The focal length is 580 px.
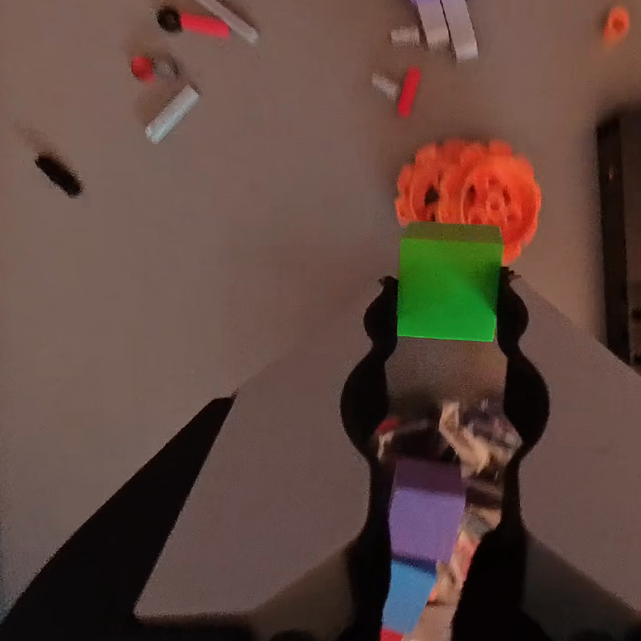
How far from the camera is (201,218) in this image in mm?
230

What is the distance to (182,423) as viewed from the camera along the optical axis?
0.243 meters

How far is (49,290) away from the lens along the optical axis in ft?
0.798

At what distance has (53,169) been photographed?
9.12 inches

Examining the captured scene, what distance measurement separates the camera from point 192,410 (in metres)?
0.241

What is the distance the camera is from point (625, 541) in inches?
2.48

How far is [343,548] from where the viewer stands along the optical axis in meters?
0.069
